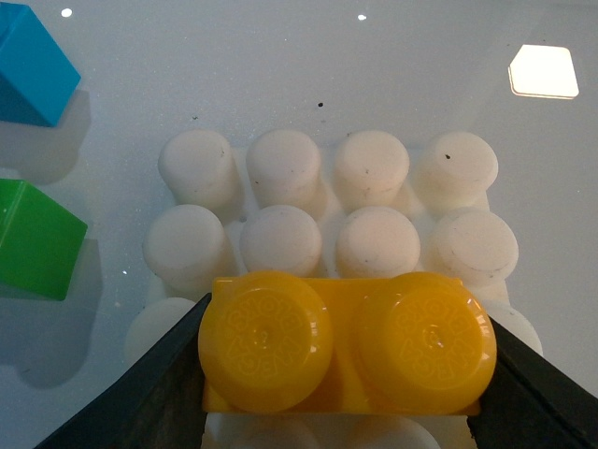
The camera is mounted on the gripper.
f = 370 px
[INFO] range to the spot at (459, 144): 145 mm
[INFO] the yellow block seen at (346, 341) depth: 80 mm
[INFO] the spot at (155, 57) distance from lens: 187 mm
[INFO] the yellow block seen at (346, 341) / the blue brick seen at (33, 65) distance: 171 mm
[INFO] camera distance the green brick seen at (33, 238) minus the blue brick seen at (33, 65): -33 mm
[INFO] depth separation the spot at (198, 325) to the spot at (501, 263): 57 mm
